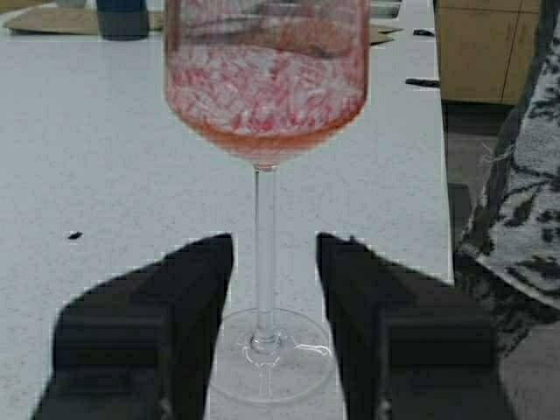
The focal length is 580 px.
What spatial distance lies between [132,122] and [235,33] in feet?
1.412

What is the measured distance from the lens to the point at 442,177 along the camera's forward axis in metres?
0.477

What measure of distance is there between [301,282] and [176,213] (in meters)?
0.124

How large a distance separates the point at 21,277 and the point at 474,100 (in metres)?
3.265

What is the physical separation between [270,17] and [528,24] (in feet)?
10.777

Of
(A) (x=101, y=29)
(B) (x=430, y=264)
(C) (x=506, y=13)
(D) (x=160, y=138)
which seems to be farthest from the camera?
(C) (x=506, y=13)

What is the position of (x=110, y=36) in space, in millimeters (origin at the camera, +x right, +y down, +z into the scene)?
(-285, -318, 967)

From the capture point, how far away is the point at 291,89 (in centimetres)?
19.3

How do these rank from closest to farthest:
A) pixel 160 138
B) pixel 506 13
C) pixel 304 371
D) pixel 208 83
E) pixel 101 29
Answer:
pixel 208 83 < pixel 304 371 < pixel 160 138 < pixel 101 29 < pixel 506 13

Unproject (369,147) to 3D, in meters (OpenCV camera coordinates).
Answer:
(0.081, -0.073, 0.531)

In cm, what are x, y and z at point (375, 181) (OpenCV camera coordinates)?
(7.6, -3.6, 46.7)

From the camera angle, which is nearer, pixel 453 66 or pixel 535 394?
pixel 535 394

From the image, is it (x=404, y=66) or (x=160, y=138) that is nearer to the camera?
(x=160, y=138)

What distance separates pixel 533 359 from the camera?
1511 millimetres

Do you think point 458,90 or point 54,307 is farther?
point 458,90

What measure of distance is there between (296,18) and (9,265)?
0.267 metres

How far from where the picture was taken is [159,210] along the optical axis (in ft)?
1.399

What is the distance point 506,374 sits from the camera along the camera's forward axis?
146.0cm

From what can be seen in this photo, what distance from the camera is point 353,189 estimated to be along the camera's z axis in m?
0.454

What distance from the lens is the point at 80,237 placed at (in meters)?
0.394

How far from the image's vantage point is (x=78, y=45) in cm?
91.6

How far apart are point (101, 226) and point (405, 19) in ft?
2.947

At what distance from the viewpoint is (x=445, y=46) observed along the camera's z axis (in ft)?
10.337
